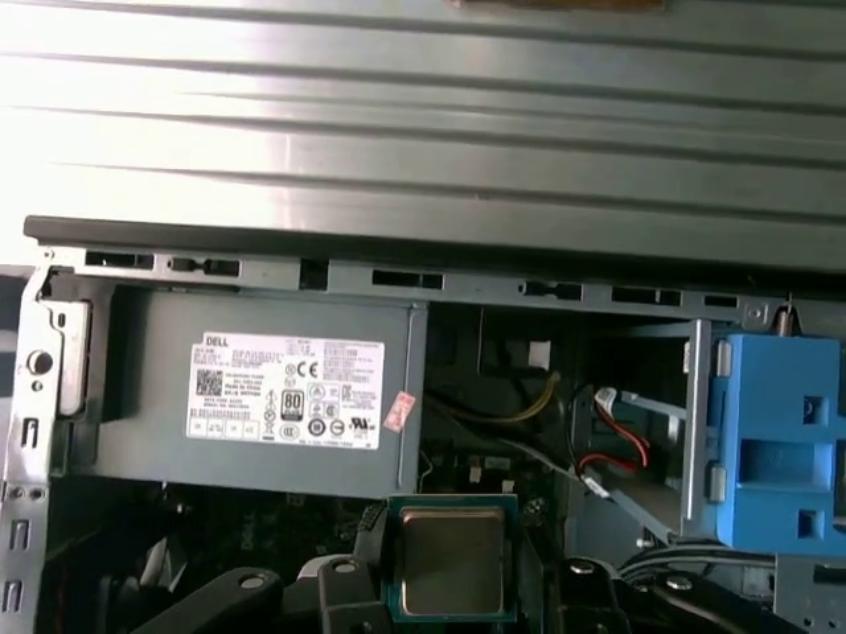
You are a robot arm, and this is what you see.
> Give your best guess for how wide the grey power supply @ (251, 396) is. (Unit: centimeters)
7.6 cm.
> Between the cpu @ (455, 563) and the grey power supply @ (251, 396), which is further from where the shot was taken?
The grey power supply.
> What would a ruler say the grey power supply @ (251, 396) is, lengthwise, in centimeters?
12.1 cm.
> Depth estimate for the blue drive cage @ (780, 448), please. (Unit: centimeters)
19.9 cm.
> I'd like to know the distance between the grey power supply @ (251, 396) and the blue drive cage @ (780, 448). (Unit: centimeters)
20.7 cm.
